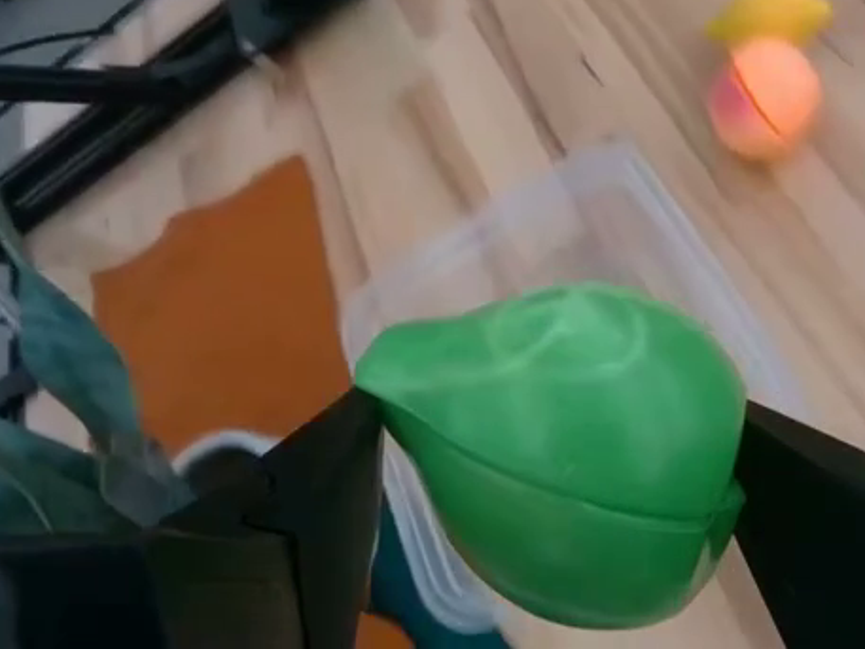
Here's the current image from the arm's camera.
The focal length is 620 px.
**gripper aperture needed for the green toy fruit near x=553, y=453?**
I'd put it at 4.6 cm.

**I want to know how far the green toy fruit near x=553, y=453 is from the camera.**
The camera is 7.7 cm from the green toy fruit near x=553, y=453.

